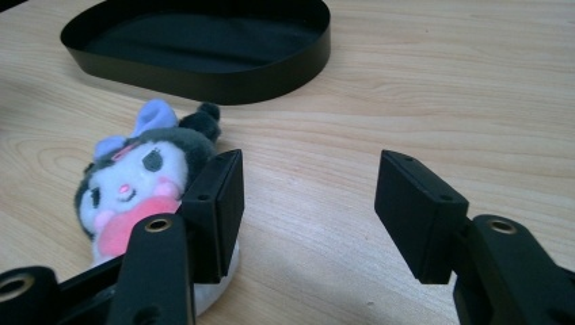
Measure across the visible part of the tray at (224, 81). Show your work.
True size ≈ 24.8 cm
Edge pixels: (69, 52), (330, 52)
Size in pixels = 330 - 69 = 261 px
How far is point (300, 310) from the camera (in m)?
0.131
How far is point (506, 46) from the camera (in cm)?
24.5
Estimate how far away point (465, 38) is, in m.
0.261
